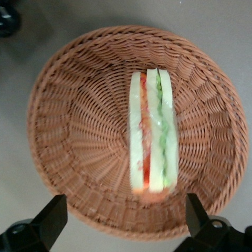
Move the jaws to point at the reddish-brown wicker basket near <79, 132>: how far each way (centimetres)?
left: 10.1 cm, up: 2.2 cm

In gripper-forward terms, how far away is the reddish-brown wicker basket near <79, 132> from the tips (centimetres)?
about 15.3 cm

